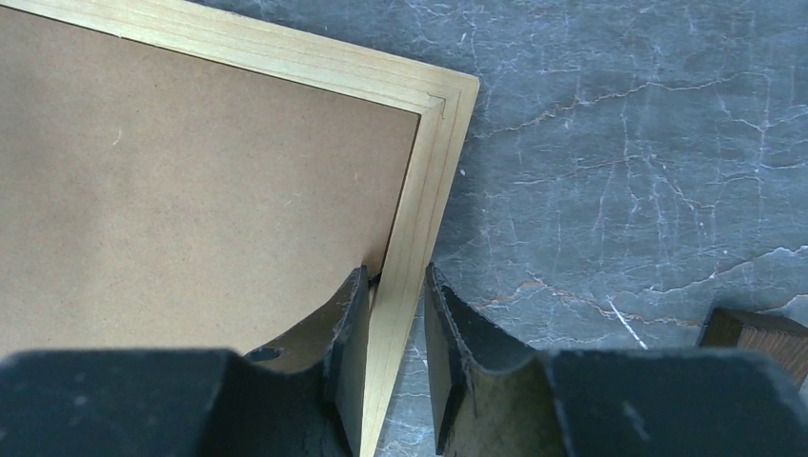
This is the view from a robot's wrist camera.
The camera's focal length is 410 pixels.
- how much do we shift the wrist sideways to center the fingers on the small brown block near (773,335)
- 5.3 in right, more or less.
